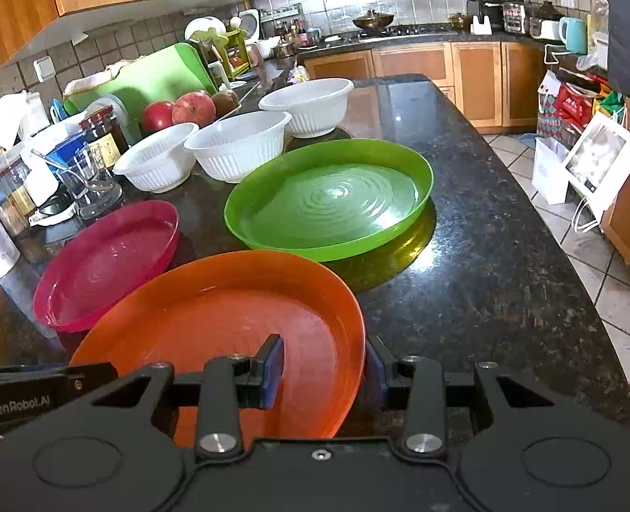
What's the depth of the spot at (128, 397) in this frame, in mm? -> 74 mm.
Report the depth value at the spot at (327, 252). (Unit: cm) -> 24.6 cm.
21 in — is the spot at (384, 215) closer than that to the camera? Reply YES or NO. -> YES.
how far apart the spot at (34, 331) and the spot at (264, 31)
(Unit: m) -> 2.991 m.
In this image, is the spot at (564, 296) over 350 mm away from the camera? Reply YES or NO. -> NO.
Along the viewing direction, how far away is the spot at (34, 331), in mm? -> 277 mm.
